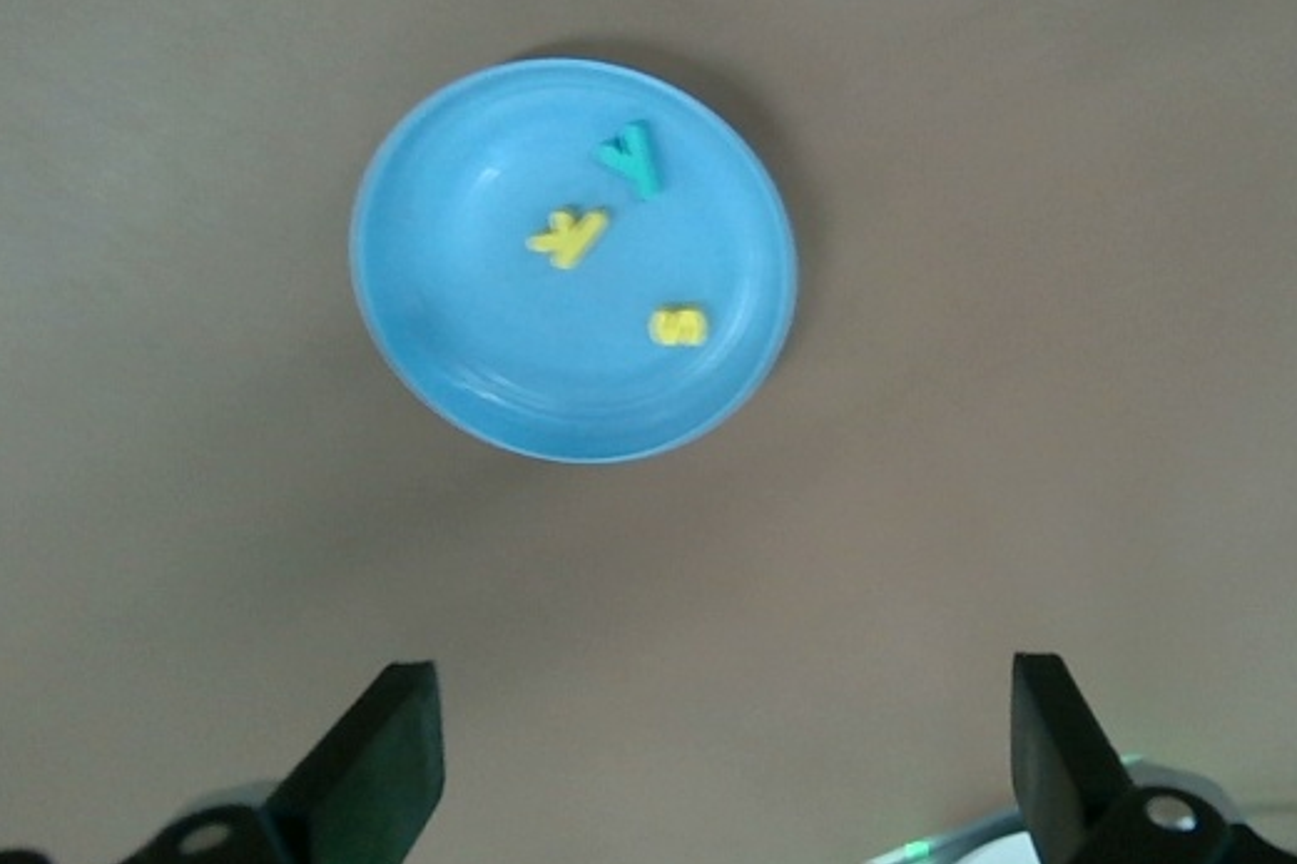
- I'm about to grab the blue plate. How wide is it, in millimetres? Reply in plain English.
- The breadth of the blue plate is about 199 millimetres.
- Looking at this photo, what's the depth of the blue plate, in millimetres? Reply in plain English.
- Along the camera's viewing axis, the blue plate is 475 millimetres out.
